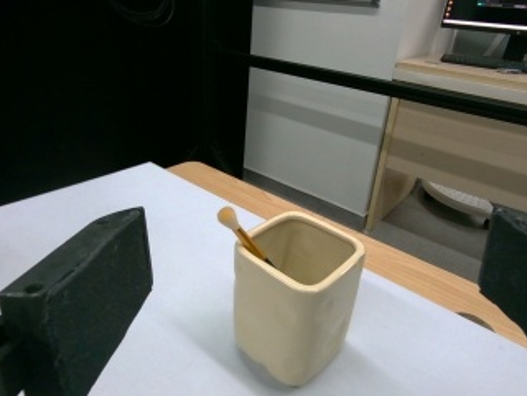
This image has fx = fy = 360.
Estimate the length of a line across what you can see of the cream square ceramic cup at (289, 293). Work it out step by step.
Real size ≈ 12.9 cm
Edges: (271, 375), (308, 216)
Size in pixels = √((308 − 271)² + (375 − 216)²) = 163 px
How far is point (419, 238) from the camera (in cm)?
164.2
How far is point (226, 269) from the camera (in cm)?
40.1
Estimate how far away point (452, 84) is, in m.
1.191
